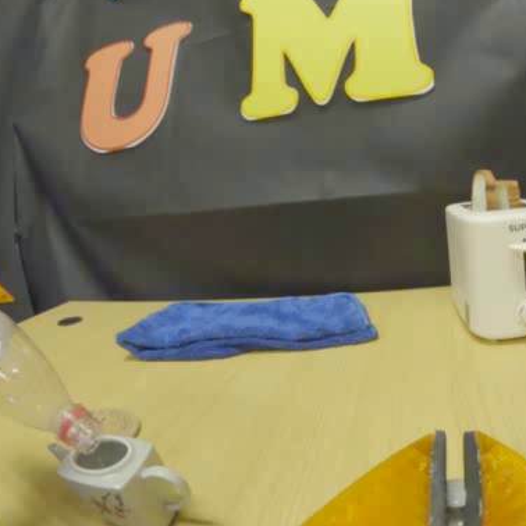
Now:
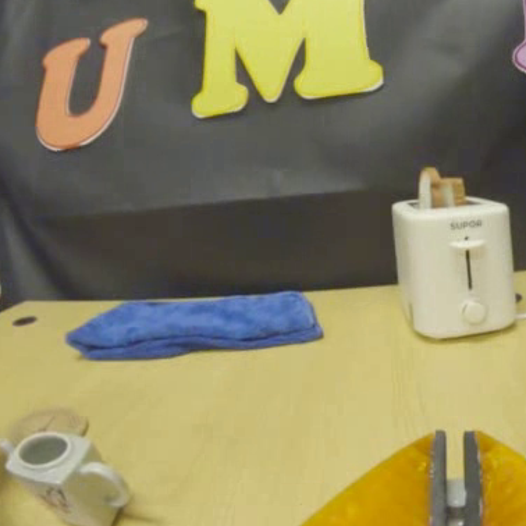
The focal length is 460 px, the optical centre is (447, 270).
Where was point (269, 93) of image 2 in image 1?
[319, 96]
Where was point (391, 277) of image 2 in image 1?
[445, 279]
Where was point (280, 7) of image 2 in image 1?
[327, 10]
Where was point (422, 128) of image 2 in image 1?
[474, 131]
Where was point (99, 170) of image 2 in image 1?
[147, 172]
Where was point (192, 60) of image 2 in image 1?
[240, 63]
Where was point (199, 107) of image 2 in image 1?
[248, 110]
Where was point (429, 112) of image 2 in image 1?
[481, 114]
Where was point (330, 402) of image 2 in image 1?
[390, 403]
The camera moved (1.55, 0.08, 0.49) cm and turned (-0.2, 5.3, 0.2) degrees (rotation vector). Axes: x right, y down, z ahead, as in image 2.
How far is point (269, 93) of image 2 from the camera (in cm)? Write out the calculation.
Same point in image 1: (319, 96)
Lens distortion: too large to triangulate
Depth by eye ≈ 64.6 cm
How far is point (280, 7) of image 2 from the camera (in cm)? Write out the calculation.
Same point in image 1: (327, 10)
Lens distortion: too large to triangulate
Depth by eye ≈ 61.3 cm
